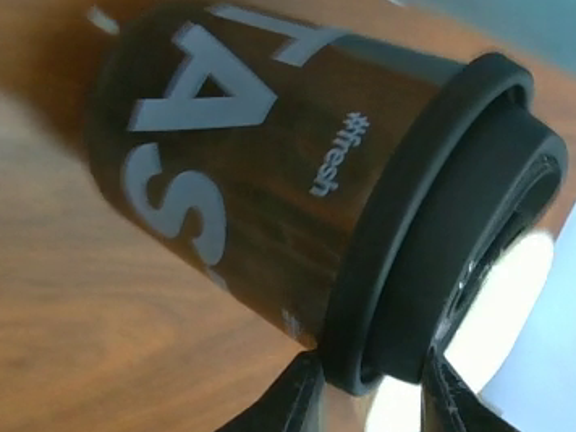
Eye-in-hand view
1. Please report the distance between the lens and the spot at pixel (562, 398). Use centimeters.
54.1
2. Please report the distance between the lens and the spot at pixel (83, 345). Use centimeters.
23.7
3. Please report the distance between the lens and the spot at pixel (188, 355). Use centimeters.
27.4
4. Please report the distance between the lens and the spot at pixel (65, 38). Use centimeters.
18.3
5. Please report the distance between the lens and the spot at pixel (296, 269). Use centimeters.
12.8
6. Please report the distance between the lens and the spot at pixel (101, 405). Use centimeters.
25.7
